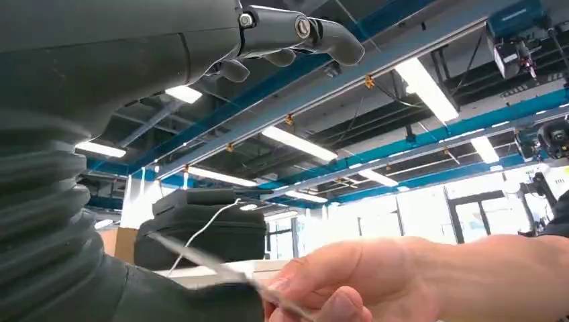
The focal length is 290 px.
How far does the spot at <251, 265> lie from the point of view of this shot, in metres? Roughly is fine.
0.42 m

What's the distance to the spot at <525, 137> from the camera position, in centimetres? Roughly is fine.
356 cm

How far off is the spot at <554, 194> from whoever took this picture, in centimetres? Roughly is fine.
152 cm

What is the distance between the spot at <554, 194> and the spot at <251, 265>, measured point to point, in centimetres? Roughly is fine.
184 cm

